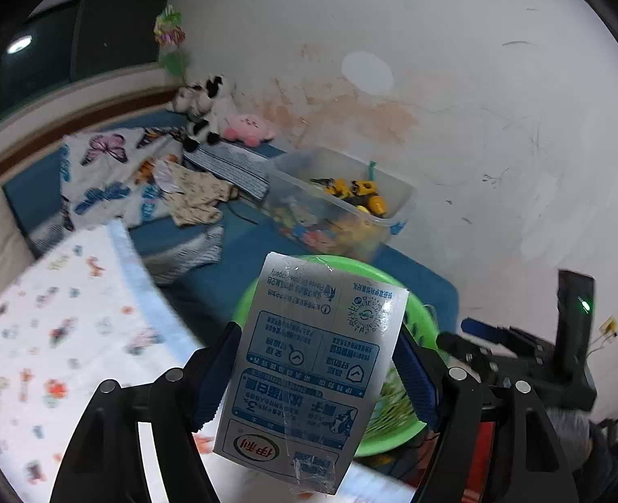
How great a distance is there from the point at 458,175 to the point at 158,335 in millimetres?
858

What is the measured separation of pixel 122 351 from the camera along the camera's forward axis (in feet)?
0.680

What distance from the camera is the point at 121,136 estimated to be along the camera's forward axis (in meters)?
0.737

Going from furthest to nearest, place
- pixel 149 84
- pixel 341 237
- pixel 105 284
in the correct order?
pixel 149 84 > pixel 341 237 > pixel 105 284

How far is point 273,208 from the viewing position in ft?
2.738

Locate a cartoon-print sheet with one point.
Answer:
(63, 330)

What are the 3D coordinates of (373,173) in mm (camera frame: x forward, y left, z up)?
(833, -228, 277)

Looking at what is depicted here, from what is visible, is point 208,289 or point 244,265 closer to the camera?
point 208,289

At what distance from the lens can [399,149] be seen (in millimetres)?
758

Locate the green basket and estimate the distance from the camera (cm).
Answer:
(416,322), 33.3 cm

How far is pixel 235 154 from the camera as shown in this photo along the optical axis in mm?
945

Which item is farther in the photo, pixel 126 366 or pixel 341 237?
pixel 341 237

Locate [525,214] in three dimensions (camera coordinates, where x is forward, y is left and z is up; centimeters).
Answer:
(57.3, -69.7, 12.8)

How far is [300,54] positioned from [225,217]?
0.723 metres

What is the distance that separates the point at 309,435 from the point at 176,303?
635mm

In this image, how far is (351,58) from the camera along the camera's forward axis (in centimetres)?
67.0

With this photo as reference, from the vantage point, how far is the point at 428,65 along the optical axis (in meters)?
0.547

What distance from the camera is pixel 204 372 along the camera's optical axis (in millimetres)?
73

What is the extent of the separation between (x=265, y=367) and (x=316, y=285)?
0.040 metres
